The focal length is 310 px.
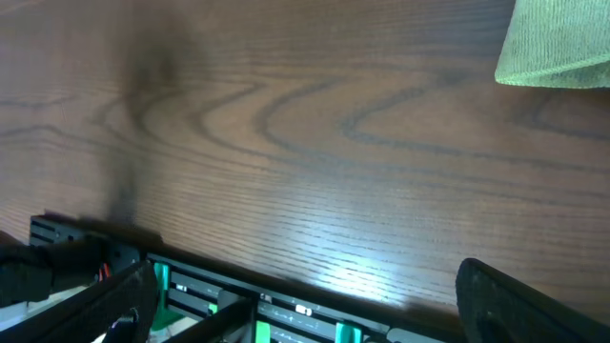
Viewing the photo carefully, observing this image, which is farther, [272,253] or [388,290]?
[272,253]

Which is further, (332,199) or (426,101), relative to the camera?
(332,199)

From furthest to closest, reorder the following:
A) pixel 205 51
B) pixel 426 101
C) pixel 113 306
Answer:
pixel 205 51 → pixel 426 101 → pixel 113 306

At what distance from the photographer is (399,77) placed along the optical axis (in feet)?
0.87

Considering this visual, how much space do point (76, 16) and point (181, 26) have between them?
0.25 metres

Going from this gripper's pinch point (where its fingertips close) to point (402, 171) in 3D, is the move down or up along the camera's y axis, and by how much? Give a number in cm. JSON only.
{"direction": "up", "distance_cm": 3.4}

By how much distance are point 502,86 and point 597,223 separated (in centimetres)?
11.2

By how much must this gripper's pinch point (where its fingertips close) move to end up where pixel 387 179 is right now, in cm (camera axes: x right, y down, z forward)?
(7.4, -2.7, 17.4)

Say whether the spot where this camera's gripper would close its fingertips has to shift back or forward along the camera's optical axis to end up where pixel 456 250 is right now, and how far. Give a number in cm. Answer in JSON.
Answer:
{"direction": "forward", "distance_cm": 14.9}

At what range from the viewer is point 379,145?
0.895 feet

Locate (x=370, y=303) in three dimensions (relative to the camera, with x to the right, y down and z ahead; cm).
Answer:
(6.1, 11.9, 27.4)

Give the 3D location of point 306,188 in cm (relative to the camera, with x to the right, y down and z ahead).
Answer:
(0.4, 1.8, 30.6)

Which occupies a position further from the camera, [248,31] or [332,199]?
[248,31]

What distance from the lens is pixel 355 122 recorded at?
0.28m

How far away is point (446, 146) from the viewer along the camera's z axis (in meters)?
0.25

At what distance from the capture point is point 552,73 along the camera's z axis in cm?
19.9

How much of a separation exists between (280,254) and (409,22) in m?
0.25

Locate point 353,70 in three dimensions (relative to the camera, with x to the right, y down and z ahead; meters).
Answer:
(0.047, -0.092, 0.285)

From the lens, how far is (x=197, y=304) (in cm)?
34.5

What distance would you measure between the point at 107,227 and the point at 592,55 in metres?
0.56

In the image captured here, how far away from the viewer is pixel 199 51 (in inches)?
14.76

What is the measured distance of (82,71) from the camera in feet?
1.61

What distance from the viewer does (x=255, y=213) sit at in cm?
33.2

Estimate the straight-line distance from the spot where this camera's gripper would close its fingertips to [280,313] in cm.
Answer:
22.5

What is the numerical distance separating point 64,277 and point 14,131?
422mm

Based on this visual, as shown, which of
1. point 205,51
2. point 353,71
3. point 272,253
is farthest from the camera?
point 205,51

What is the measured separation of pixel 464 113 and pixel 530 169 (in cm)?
6.1
